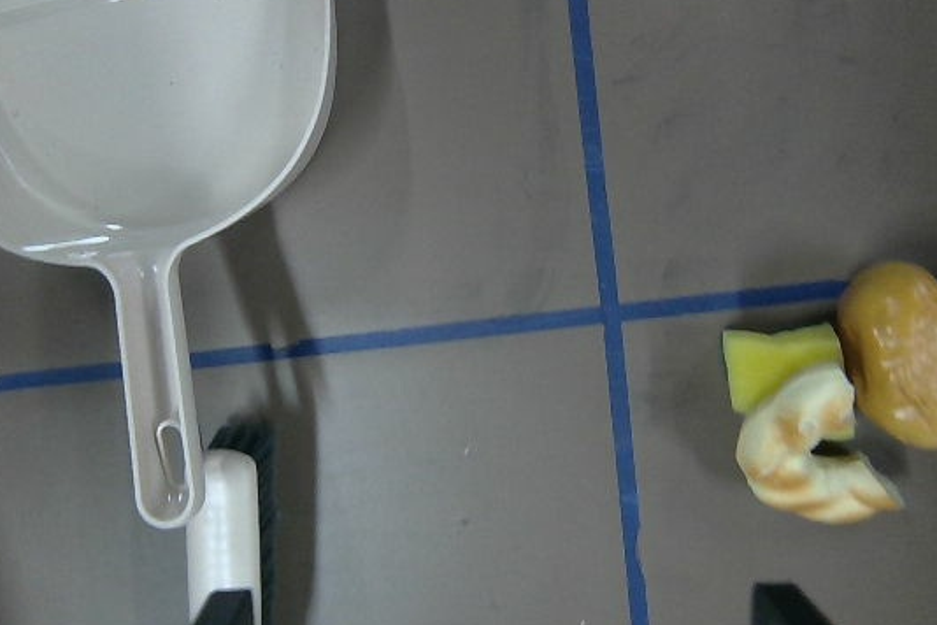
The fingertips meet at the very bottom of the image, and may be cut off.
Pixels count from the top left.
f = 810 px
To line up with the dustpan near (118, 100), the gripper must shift left.
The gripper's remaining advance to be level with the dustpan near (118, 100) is 30 centimetres.
